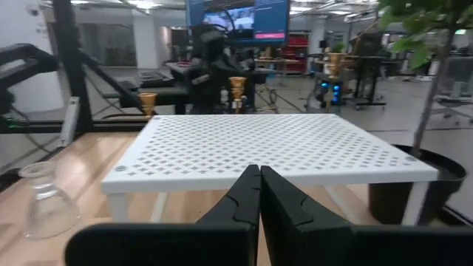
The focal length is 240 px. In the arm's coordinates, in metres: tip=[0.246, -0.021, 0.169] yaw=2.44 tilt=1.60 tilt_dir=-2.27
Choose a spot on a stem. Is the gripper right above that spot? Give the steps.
Stem: pixel (444, 55)
Going straight down, the gripper lands at: (254, 258)
Offset right in the picture ≈ 0.256 m
Offset up in the picture ≈ 0.228 m
Picture right, in the arm's axes = (cos(yaw), sin(yaw)) = (cos(2.44), sin(2.44)) = (-0.764, 0.645)
Picture up, in the arm's axes = (-sin(yaw), cos(yaw)) = (-0.645, -0.764)
Move = offset right × picture right + offset up × picture up = 0.256 × (-0.764, 0.645) + 0.228 × (-0.645, -0.764) = (-0.343, -0.009) m
Goal = tip + move = (0.246, -0.021) + (-0.343, -0.009) = (-0.097, -0.030) m
Distance to move = √((-0.343)² + (-0.009)²) = 0.343 m
Lined up (within 0.02 m)? 0.343 ≥ 0.02, so no
